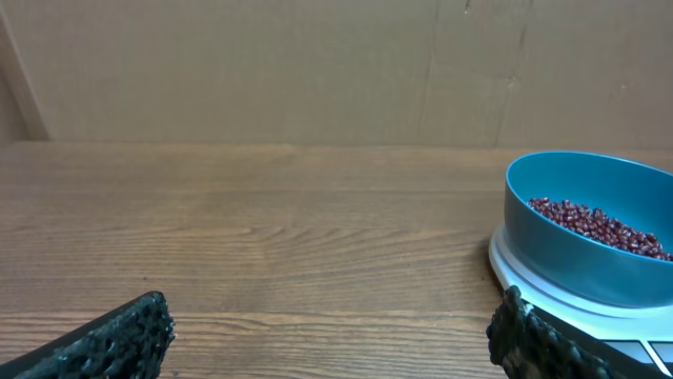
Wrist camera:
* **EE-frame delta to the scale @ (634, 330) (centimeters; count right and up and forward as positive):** (+22.6, -13.6, +11.4)
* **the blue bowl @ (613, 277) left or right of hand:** right
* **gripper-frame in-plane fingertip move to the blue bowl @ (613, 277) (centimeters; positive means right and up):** (+19.1, -8.4)
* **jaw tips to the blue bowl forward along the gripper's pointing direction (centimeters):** 11.3
